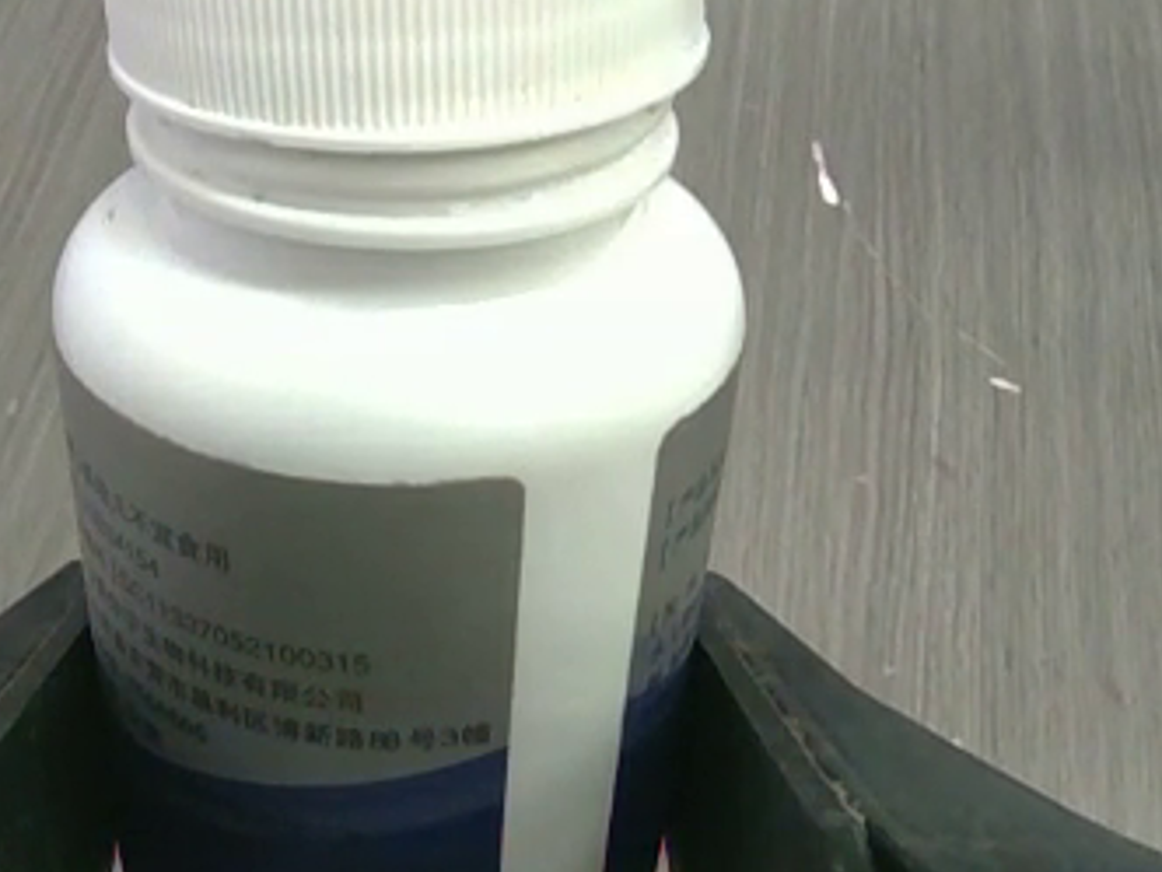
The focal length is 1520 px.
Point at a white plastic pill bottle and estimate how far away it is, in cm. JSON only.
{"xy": [397, 295], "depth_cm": 9.2}
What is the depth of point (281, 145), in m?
0.087
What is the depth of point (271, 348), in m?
0.092
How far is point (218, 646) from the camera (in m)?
0.102
